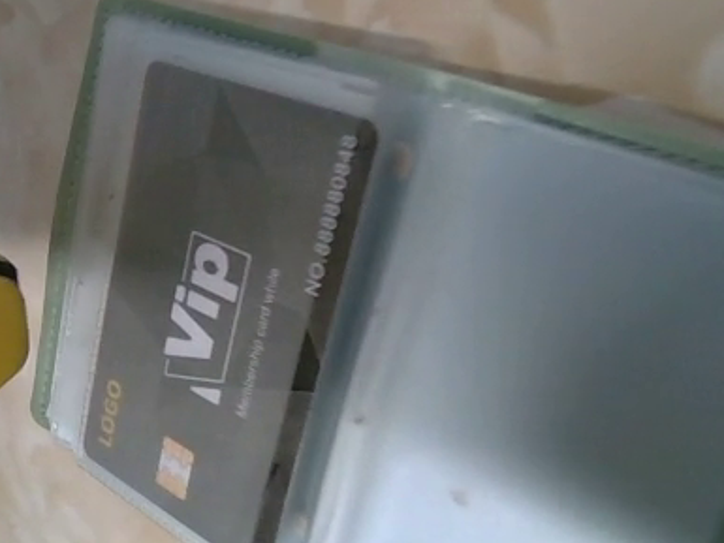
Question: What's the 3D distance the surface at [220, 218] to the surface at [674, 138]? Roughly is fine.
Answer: 8 cm

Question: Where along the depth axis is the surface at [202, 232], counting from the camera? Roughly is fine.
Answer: 14 cm

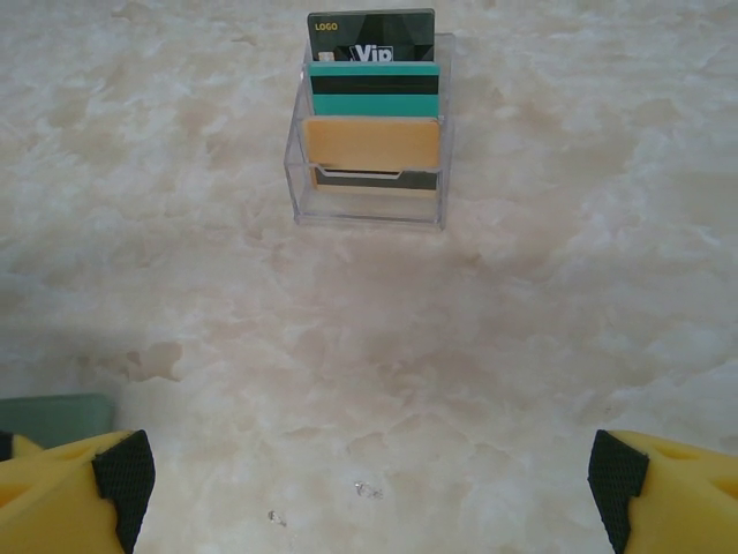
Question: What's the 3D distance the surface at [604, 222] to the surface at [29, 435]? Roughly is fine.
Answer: 38 cm

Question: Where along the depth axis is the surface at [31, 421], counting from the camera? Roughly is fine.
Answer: 27 cm

